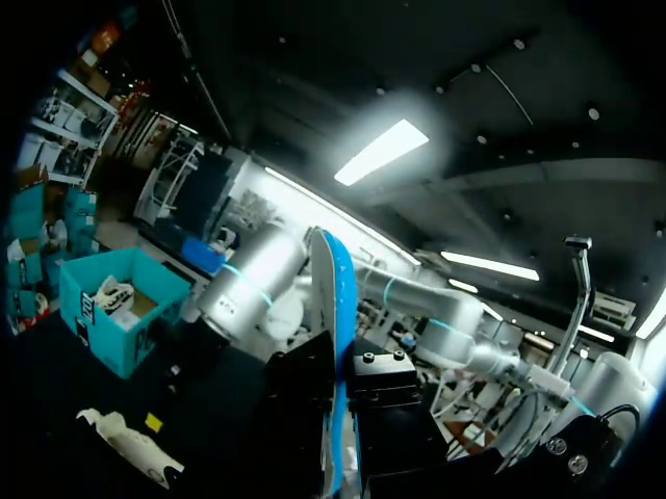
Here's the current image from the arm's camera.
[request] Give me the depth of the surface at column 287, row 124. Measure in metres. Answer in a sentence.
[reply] The depth of the surface at column 287, row 124 is 3.463 metres.
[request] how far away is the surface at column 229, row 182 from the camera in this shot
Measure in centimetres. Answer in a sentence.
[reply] The camera sees the surface at column 229, row 182 at a depth of 168.6 centimetres.
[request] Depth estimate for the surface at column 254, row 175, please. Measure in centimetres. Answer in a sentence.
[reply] Seen from the camera, the surface at column 254, row 175 lies at a depth of 479.2 centimetres.
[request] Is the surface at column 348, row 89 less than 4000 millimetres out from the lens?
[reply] Yes
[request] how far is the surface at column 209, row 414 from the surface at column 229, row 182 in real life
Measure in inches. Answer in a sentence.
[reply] The real-world distance between the surface at column 229, row 182 and the surface at column 209, row 414 is approximately 70.7 inches.
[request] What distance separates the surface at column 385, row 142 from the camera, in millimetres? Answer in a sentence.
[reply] The surface at column 385, row 142 has a depth from the camera of 1977 millimetres.
